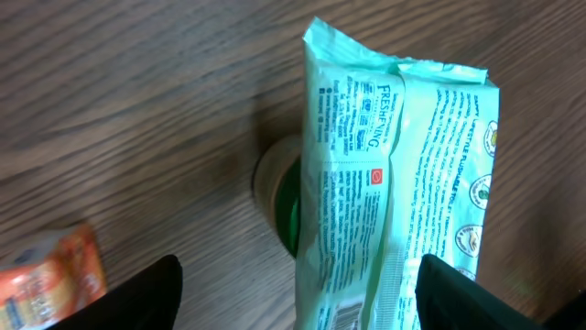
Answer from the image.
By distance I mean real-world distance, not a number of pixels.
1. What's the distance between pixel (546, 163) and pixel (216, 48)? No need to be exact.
roughly 12 in
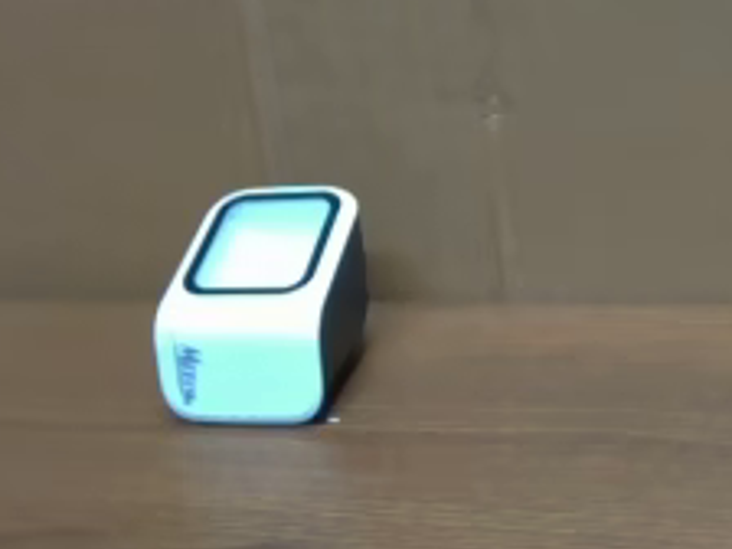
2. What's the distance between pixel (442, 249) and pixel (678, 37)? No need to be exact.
roughly 7 in
